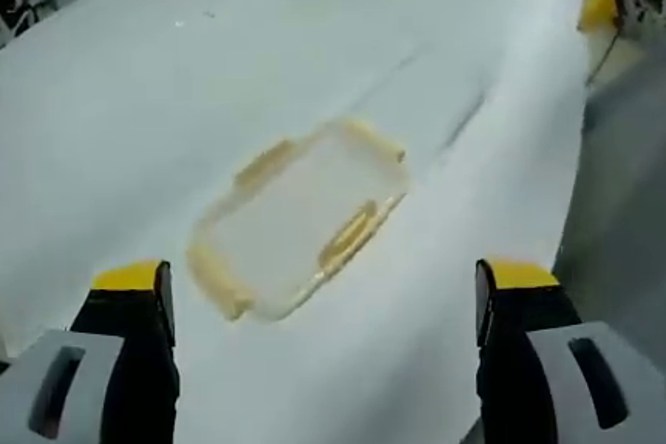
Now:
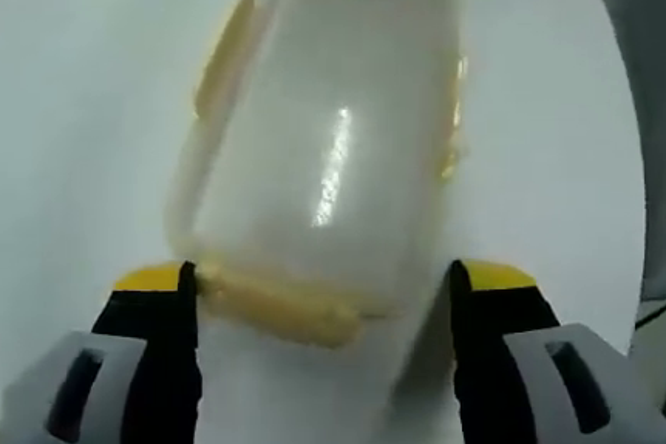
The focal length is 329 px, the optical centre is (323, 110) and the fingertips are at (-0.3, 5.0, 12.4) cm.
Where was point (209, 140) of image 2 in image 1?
[233, 200]
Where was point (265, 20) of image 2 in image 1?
[297, 154]
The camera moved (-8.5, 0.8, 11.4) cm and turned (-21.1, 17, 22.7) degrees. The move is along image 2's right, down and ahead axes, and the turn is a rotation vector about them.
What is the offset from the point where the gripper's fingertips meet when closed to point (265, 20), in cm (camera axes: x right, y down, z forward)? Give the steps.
In image 1: (297, 154)
Lens distortion: small
With the camera's turn undone = (297, 154) rotated by (21.1, -17, -22.7) degrees = (190, 60)
Disparity in x = 190 - 265 = -75 px
Pixels from centre = 190 - 323 = -133 px
Depth = (focal length × move right - pixels from centre × move ahead) / disparity = (329 × (-8.5) - (-133) × 11.4) / (-75) = (-2796.5 - (-1516.2)) / (-75) = -1280.3 / (-75) = 17.1 cm
Right of the camera ≈ -3.2 cm
Down from the camera ≈ -4.8 cm
From the fingertips = (right, down, depth) - fingertips = (-3.2, -4.8, 17.1) - (-0.3, 5.0, 12.4) = (-2.9, -9.8, 4.7) cm
Would the fingertips close on that exact spot? no
